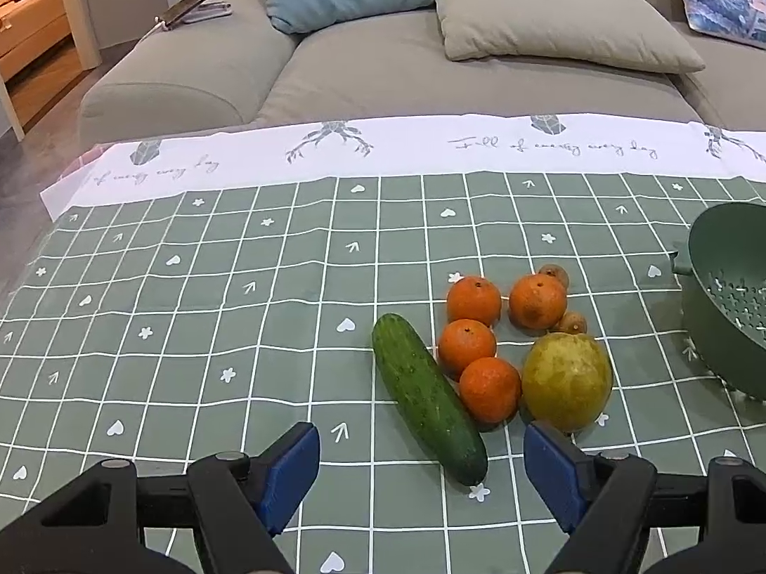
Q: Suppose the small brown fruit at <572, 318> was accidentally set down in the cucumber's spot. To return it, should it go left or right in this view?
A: right
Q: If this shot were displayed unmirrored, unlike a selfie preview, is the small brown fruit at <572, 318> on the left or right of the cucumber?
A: right
